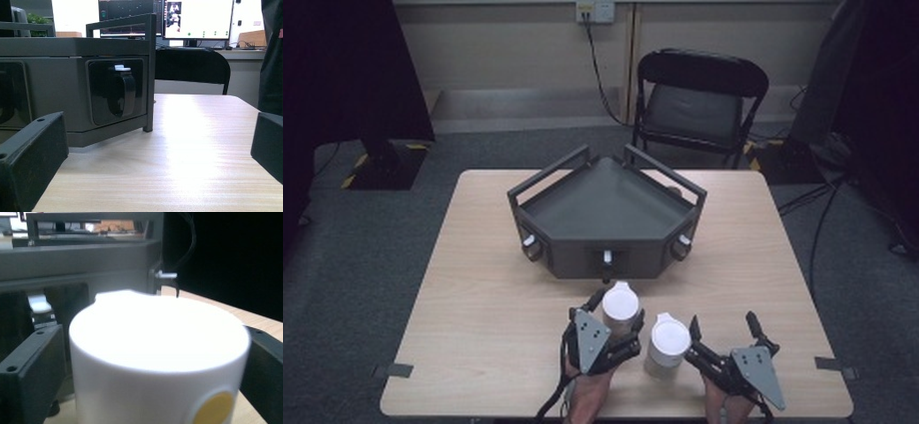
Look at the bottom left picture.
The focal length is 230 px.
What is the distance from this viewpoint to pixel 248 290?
1.346 metres

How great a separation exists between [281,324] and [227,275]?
107.2 centimetres

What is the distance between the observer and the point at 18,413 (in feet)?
0.218

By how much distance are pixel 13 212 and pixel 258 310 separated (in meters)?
1.704

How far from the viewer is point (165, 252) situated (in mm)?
1674

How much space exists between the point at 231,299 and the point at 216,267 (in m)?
0.216

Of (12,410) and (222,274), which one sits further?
(222,274)

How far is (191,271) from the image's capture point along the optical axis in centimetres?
159.8

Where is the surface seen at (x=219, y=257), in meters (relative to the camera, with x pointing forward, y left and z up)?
(1.436, -0.463, 0.363)

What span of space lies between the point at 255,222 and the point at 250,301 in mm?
410

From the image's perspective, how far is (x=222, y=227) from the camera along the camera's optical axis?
1377 millimetres

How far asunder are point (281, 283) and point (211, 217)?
0.553m

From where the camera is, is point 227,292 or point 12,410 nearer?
point 12,410

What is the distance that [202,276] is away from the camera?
1.552 metres

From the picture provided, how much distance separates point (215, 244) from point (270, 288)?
0.410 m

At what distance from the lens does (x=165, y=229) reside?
1.671 metres

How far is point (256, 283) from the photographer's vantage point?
1299 millimetres

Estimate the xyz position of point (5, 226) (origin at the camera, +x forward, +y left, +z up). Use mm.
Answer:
(1683, 1021, 692)

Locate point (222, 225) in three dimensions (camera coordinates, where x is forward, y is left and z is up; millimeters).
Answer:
(1373, -459, 529)

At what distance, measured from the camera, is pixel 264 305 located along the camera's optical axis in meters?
1.294
